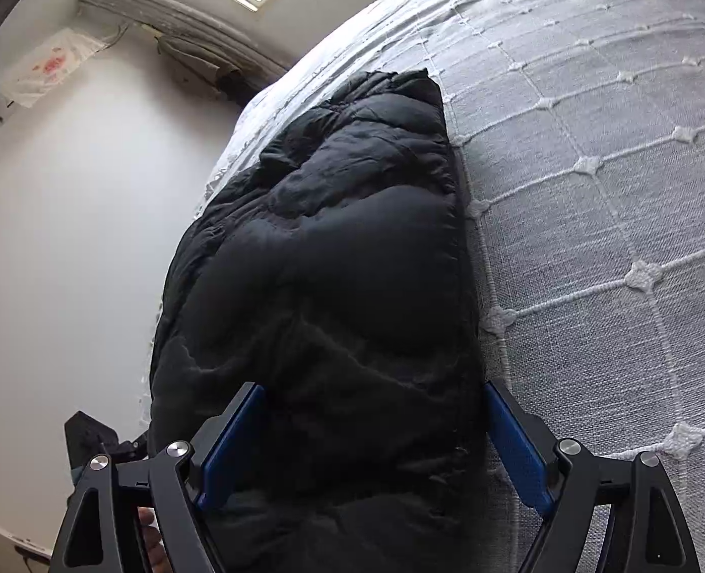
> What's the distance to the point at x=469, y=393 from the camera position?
approximately 0.100 metres
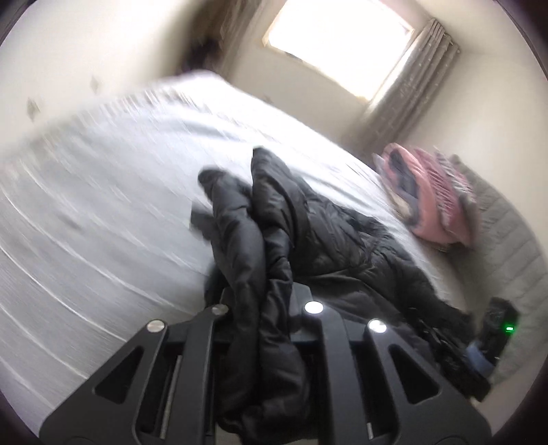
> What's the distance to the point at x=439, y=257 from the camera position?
approximately 0.886 metres
